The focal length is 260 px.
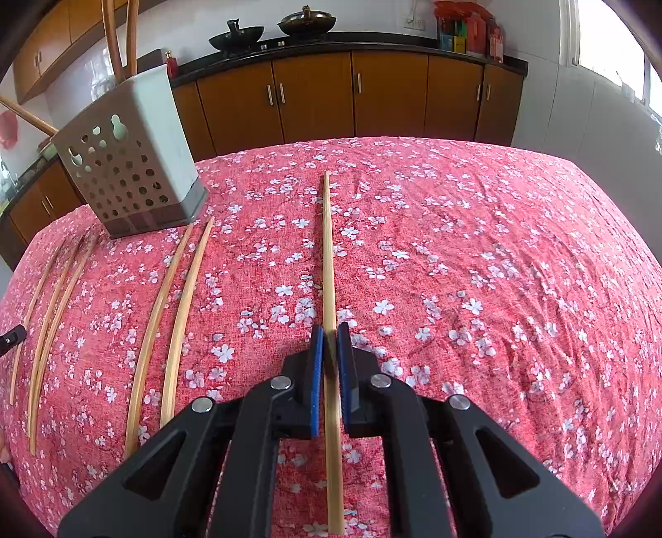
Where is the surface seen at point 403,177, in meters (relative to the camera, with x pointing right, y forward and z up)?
(0.072, 0.236, 0.091)

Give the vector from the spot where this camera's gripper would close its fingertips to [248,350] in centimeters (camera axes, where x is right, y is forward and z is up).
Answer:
(-4.6, 0.0, -0.8)

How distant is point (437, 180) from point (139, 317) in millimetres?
290

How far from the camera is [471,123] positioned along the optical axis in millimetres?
1231

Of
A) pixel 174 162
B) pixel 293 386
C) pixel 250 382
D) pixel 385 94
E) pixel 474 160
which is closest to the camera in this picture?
pixel 293 386

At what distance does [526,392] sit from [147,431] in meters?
0.212

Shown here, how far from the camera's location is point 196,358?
0.414 feet

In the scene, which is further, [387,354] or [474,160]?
[474,160]

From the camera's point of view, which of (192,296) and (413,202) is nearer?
(192,296)

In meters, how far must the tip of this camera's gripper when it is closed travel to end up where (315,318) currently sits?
0.018

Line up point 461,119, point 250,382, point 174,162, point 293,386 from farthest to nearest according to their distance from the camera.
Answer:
1. point 461,119
2. point 174,162
3. point 250,382
4. point 293,386

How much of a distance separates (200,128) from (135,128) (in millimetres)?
1251

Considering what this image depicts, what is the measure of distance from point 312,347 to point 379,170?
0.206 m

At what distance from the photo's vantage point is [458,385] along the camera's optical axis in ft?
0.354

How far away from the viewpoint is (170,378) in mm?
114

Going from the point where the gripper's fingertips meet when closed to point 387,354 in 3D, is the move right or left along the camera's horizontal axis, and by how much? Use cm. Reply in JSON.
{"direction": "right", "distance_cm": 2.8}

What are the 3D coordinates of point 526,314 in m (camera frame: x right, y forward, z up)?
(0.126, 0.127, -0.029)

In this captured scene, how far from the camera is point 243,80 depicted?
3.055ft

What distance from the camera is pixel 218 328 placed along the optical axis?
0.138 m

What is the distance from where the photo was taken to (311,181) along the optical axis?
23.6cm

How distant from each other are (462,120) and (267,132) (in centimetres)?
115.3

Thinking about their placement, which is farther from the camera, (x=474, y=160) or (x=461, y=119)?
(x=461, y=119)

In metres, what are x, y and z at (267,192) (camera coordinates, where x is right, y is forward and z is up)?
(-0.059, 0.230, 0.073)

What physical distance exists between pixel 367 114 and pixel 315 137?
31.0 cm

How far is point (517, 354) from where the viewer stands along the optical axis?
11.2cm

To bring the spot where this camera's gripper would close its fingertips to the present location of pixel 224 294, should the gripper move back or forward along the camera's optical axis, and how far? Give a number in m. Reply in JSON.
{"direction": "forward", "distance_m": 0.026}

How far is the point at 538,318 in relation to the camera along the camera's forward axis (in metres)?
0.125
